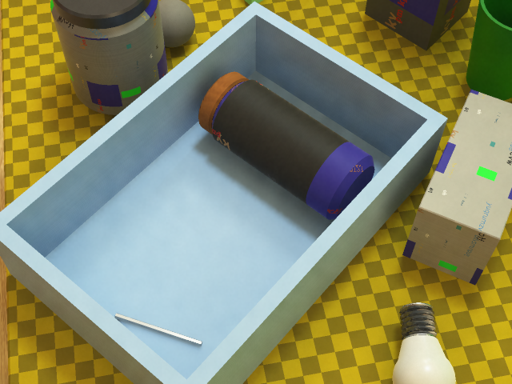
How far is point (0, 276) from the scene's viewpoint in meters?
1.295

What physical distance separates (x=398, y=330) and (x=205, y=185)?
0.200 meters

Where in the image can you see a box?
[467,193]

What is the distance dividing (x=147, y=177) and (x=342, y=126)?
17.9cm

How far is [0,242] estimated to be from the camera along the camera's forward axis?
0.559 m

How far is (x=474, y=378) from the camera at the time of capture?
1.901ft

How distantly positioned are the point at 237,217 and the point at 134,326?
4.91 inches

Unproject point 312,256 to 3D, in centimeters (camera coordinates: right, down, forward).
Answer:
(4.0, 4.5, 54.9)

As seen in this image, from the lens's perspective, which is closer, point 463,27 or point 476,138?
point 476,138

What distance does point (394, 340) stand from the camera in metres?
0.595

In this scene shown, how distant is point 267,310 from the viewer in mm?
527

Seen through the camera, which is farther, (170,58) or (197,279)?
(170,58)

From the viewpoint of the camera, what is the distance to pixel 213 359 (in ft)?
1.666

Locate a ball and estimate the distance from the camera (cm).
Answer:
(176,22), 72.2 cm

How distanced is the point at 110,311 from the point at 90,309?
78 mm

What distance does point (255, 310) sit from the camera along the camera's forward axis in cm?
52.7

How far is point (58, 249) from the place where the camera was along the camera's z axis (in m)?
0.633

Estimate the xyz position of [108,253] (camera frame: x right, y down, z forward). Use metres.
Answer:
(-0.119, 0.049, 0.631)

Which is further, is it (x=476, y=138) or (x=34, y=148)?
(x=34, y=148)
